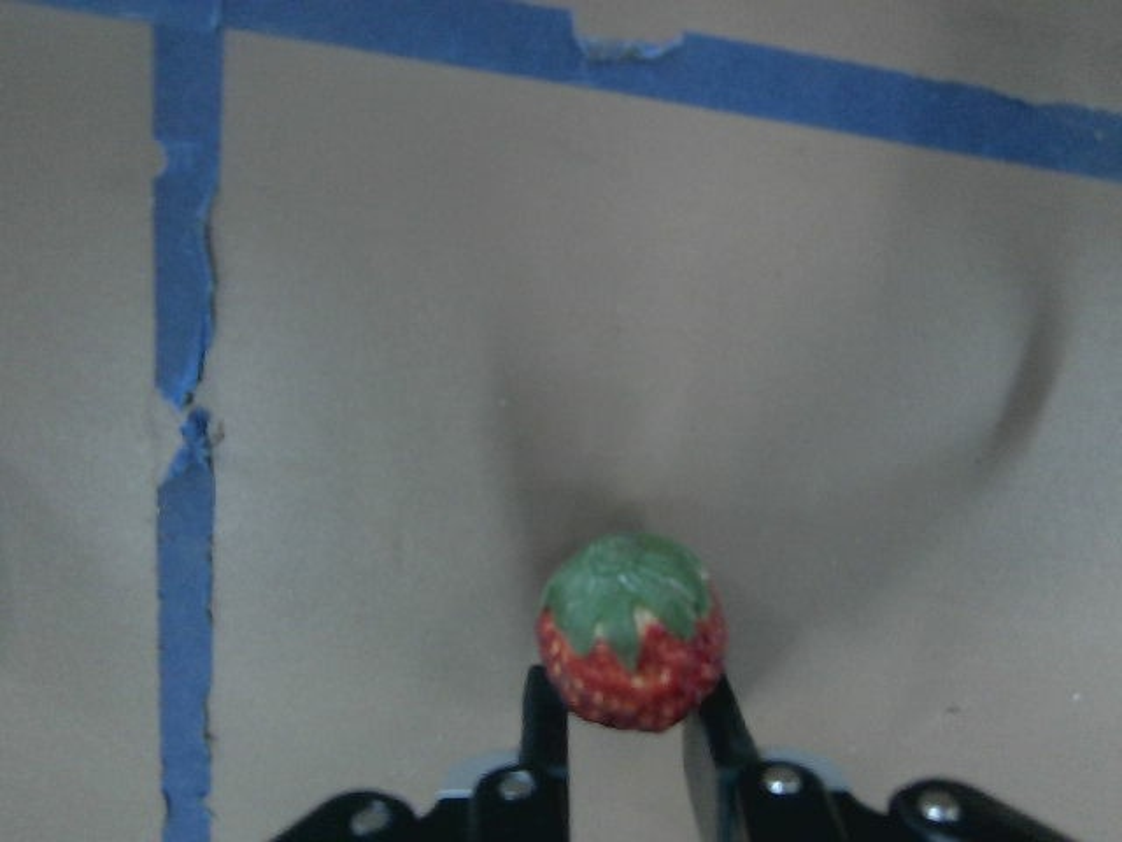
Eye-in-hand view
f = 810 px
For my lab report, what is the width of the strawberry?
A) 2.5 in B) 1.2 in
B
